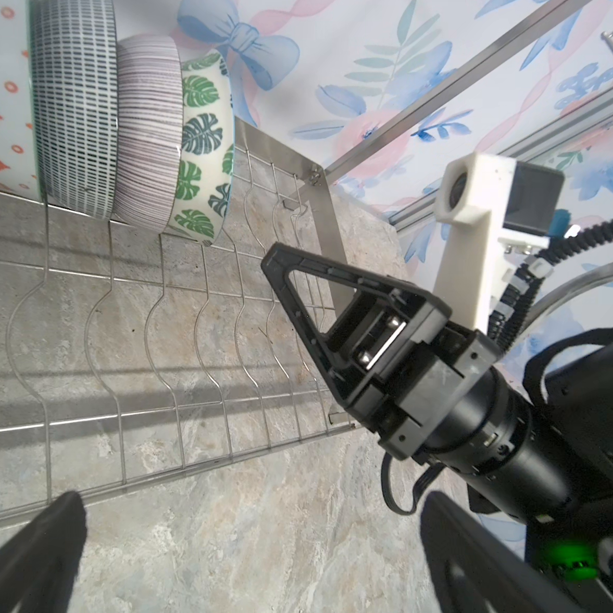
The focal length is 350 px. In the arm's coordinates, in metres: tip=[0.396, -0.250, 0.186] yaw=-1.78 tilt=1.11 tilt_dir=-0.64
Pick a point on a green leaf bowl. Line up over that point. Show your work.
Green leaf bowl: at (203, 145)
Spot straight below the gripper: (66, 510)
Gap right in the picture: about -0.001 m
Gap up in the picture: about 0.179 m
Picture right, in the arm's axes = (cos(yaw), sin(yaw)) = (cos(-1.78), sin(-1.78)) = (-0.208, -0.978)
Picture up, in the arm's axes = (-sin(yaw), cos(yaw)) = (0.978, -0.208)
Move = gap right * picture right + gap up * picture up = -0.001 * (-0.208, -0.978) + 0.179 * (0.978, -0.208) = (0.175, -0.036) m
Goal = tip + move = (0.396, -0.250) + (0.175, -0.036) = (0.571, -0.286) m
Length of the move = sqrt(0.175^2 + (-0.036)^2) = 0.179 m
Lined up already (within 0.02 m)? 0.179 >= 0.02, so no
